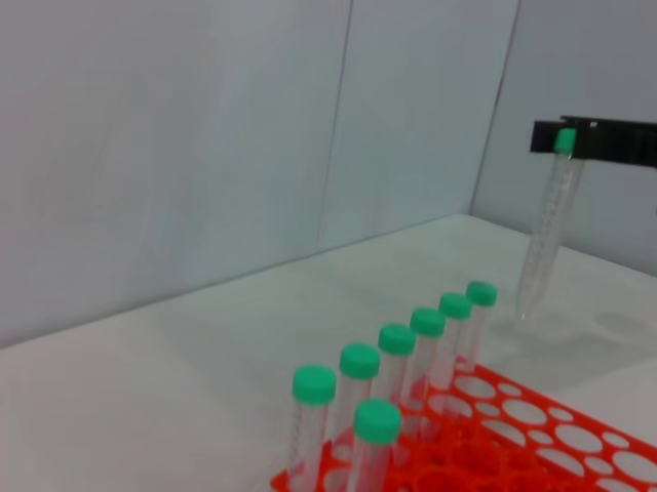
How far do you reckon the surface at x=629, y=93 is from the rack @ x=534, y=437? 62.3 cm
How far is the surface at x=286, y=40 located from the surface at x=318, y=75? 6.1 cm
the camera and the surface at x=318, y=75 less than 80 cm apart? Yes
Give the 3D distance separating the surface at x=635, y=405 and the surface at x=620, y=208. 41.7 cm
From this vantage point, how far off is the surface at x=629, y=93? 85.2 cm
